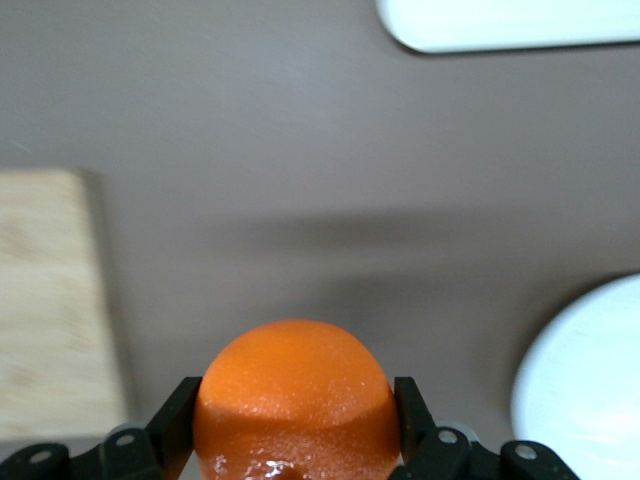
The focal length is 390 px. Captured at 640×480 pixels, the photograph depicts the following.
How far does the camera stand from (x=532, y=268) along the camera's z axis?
336mm

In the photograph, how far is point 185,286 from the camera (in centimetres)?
33.5

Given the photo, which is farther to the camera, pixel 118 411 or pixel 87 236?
pixel 118 411

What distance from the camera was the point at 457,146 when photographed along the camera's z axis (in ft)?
1.021

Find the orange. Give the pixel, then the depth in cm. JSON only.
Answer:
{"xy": [290, 400], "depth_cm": 11.9}

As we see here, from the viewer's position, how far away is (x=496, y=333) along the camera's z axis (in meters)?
0.350

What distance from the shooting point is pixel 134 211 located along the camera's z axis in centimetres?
31.9

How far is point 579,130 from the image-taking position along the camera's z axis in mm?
309

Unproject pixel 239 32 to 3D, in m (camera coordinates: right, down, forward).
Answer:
(-0.063, -0.159, 0.290)

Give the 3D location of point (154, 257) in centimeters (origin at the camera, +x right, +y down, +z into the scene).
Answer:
(-14.3, 1.1, 32.8)

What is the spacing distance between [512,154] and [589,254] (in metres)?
0.114

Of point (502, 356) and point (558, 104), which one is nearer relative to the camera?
point (558, 104)

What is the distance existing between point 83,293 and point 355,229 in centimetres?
23.4

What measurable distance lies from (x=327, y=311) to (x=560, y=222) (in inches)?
8.39

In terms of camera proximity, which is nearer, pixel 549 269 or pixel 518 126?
pixel 518 126

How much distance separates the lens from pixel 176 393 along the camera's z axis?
0.139 metres

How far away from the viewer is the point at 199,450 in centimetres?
12.5

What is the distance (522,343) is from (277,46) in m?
0.330
